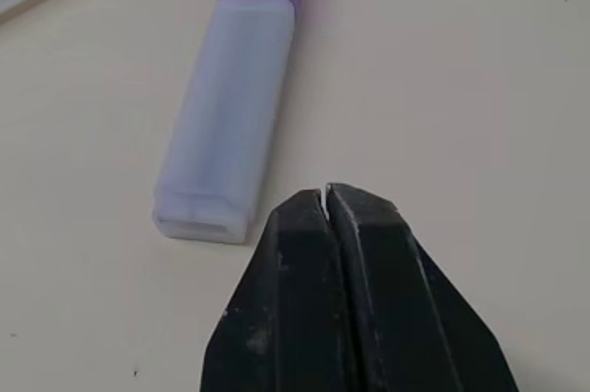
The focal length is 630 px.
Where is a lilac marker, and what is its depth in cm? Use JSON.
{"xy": [231, 97], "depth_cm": 17.2}
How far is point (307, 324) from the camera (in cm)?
6.4
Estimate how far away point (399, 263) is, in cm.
7.1
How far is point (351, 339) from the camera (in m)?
0.065
